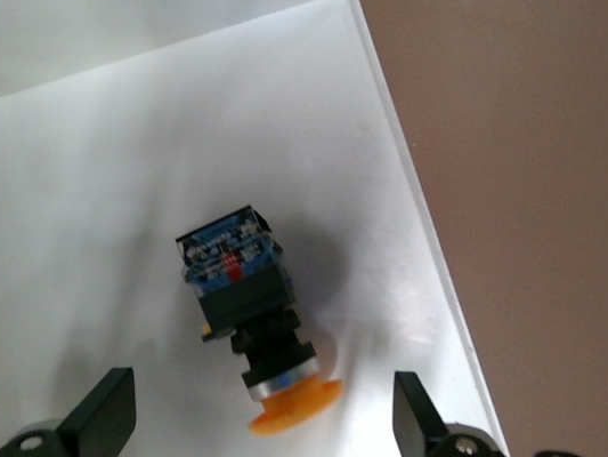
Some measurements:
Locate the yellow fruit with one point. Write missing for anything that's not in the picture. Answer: missing
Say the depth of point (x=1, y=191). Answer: 20.6 centimeters
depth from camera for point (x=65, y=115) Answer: 20.8 centimeters
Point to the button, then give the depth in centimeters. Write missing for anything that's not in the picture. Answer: (x=251, y=309), 16.4 centimeters
